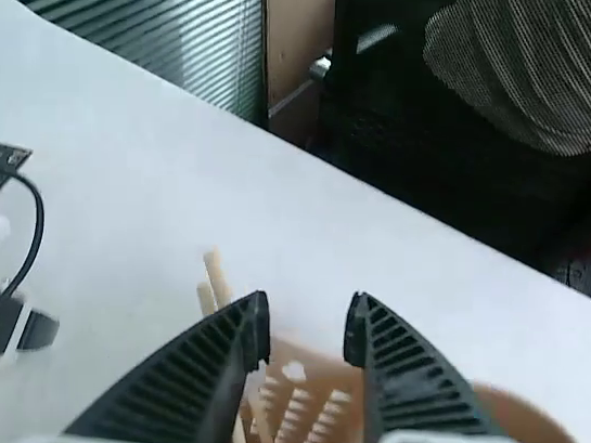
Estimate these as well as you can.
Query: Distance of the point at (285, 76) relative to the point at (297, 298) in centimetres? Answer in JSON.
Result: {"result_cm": 86.1}
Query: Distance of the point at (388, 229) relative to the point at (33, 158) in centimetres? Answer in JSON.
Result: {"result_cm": 31.4}
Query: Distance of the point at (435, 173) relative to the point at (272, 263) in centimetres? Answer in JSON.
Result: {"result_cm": 38.5}
